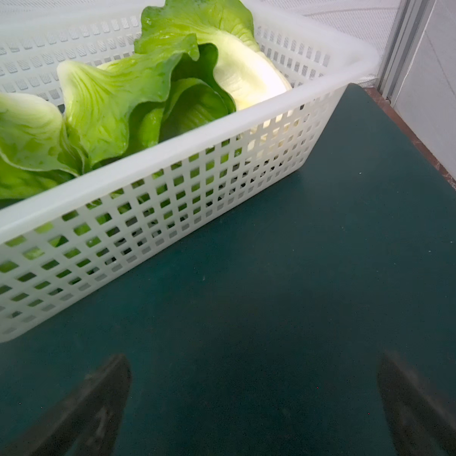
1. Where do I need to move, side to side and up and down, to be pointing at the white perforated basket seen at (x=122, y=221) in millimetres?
Move 77mm to the left and 21mm up.
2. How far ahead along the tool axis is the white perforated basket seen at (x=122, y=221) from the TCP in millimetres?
I'd say 73mm.
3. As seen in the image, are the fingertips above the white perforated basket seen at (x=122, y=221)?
No.
